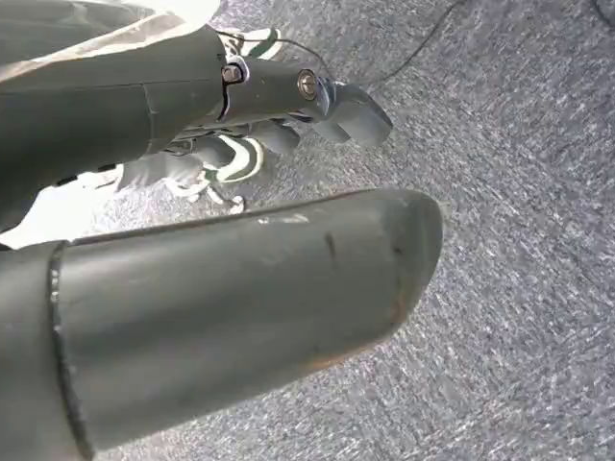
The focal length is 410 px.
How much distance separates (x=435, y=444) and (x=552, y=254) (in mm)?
312

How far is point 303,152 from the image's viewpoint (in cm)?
85.4

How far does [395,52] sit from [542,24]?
23.1 centimetres

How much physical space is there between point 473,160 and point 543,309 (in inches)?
9.08

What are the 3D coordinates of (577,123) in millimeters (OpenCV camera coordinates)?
(349, -139, 553)

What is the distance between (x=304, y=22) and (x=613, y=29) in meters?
0.571

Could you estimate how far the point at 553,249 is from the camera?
0.546m

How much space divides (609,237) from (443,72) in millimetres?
347

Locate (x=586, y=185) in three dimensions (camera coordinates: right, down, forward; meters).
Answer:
(0.349, -0.056, 0.535)

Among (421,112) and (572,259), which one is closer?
(572,259)

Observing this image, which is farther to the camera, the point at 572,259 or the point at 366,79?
the point at 366,79

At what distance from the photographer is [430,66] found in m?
0.701

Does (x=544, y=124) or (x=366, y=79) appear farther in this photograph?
(x=366, y=79)

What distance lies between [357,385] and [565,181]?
1.425ft

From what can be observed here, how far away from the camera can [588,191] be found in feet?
1.747

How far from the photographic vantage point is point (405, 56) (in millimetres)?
736

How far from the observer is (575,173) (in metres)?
0.545

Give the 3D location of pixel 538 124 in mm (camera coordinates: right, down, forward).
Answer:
(316, -146, 582)

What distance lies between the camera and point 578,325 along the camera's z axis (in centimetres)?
51.8

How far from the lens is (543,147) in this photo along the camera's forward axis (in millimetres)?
573

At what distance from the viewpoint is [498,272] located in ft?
1.917
